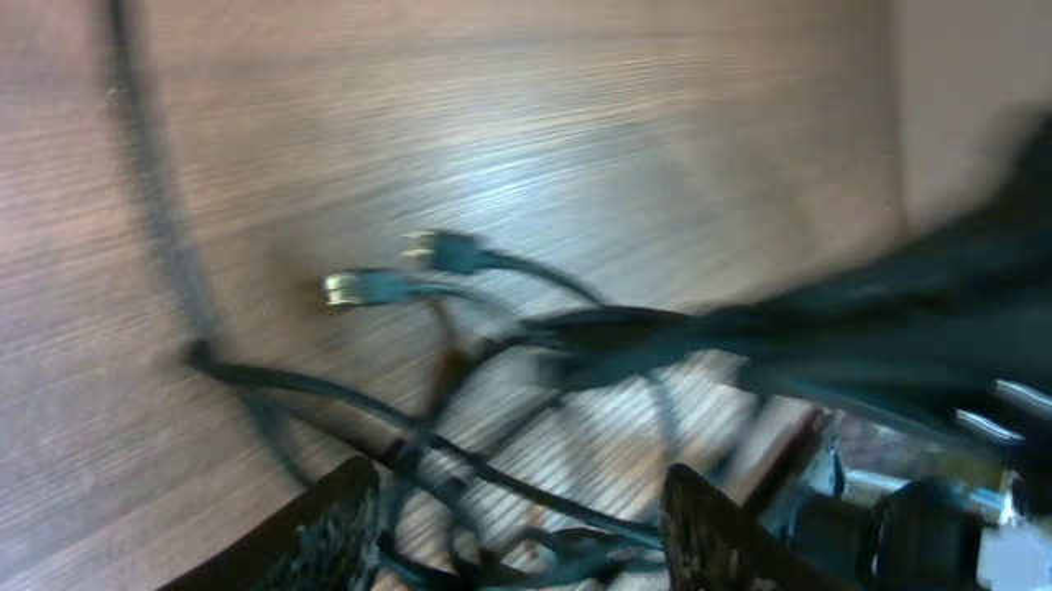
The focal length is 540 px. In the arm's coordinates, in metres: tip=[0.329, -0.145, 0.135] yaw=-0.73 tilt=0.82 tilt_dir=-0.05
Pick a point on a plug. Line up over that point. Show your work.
Plug: at (447, 251)
Spot straight below the gripper: (283, 384)
Offset right in the picture ≈ 0.075 m
Offset up in the picture ≈ 0.058 m
Picture right, in the arm's axes = (cos(yaw), sin(yaw)) = (cos(-0.73), sin(-0.73)) = (0.745, -0.667)
Picture up, in the arm's axes = (-sin(yaw), cos(yaw)) = (0.667, 0.745)
Move = offset right · picture right + offset up · picture up = 0.075 · (0.745, -0.667) + 0.058 · (0.667, 0.745) = (0.095, -0.007) m
Goal = tip + move = (0.329, -0.145) + (0.095, -0.007) = (0.424, -0.152) m
Distance to move = √(0.095² + (-0.007)²) = 0.095 m
Already lined up (within 0.02 m)? 0.095 ≥ 0.02, so no
